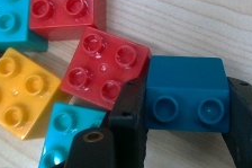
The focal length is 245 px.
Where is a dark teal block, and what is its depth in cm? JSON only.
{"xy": [187, 92], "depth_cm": 8.4}
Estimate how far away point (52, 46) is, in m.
0.13
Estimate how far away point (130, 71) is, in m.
0.11
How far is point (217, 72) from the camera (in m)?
0.09
